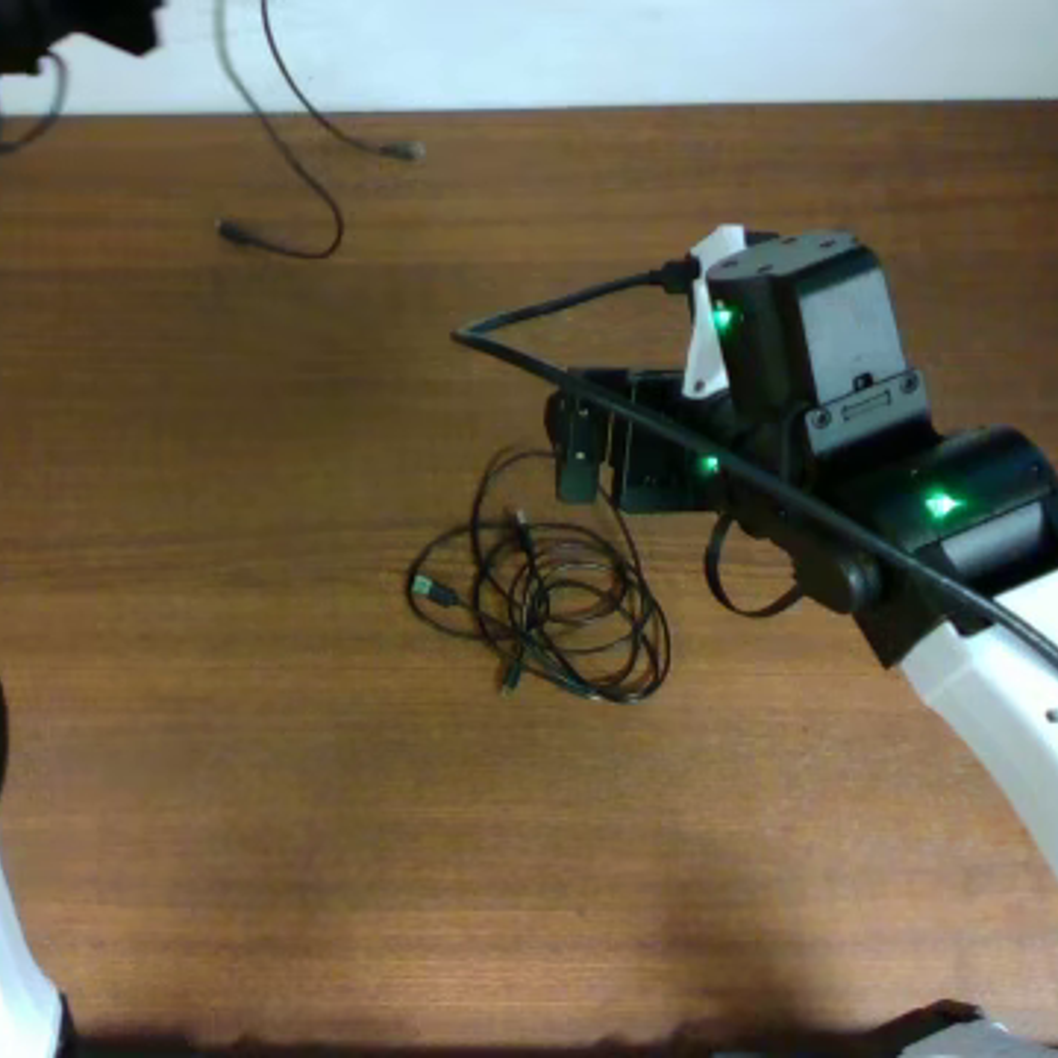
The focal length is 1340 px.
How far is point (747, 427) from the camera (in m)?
0.577
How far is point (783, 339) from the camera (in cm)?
51.3
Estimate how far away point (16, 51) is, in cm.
61.6
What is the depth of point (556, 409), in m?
0.691
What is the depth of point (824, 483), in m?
0.511
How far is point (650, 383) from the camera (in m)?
0.617
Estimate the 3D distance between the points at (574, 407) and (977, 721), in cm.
23.8
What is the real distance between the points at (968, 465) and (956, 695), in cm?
8.0
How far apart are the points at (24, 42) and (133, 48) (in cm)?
5.3
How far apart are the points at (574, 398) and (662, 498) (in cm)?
6.3
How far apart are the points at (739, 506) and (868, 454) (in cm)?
8.0
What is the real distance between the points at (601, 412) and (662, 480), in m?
0.043
